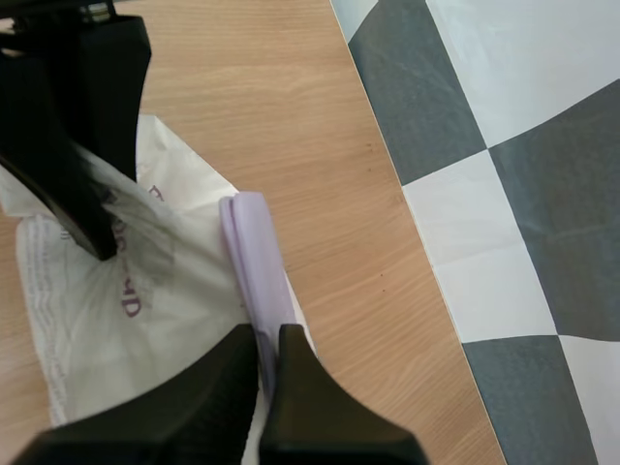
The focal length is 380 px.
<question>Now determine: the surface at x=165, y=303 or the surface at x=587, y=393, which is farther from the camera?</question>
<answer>surface at x=587, y=393</answer>
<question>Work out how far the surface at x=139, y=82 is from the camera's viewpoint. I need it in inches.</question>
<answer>4.5</answer>
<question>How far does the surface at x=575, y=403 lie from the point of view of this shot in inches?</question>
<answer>11.0</answer>
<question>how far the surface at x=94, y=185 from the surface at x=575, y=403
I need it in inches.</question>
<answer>13.6</answer>
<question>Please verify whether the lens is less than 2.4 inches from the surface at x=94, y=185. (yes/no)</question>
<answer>no</answer>
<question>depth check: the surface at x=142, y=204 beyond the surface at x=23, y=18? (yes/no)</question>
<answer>yes</answer>
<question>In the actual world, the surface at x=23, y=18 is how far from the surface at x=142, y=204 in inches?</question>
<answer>2.3</answer>
